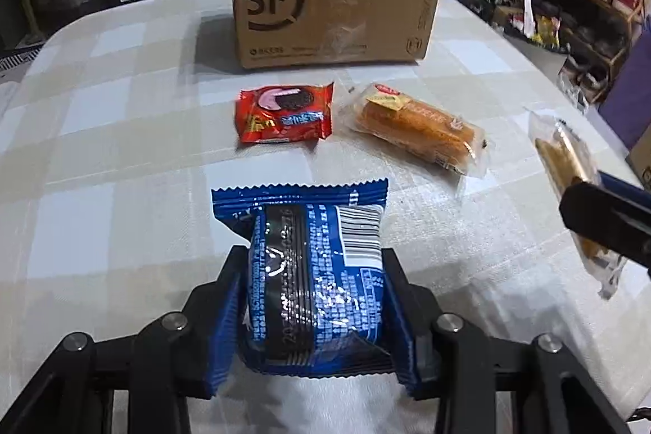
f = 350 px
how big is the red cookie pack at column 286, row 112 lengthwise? 4 in
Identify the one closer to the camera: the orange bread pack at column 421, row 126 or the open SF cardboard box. the orange bread pack
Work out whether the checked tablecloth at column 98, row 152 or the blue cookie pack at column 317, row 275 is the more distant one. the checked tablecloth
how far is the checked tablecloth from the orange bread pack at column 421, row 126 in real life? 12 in
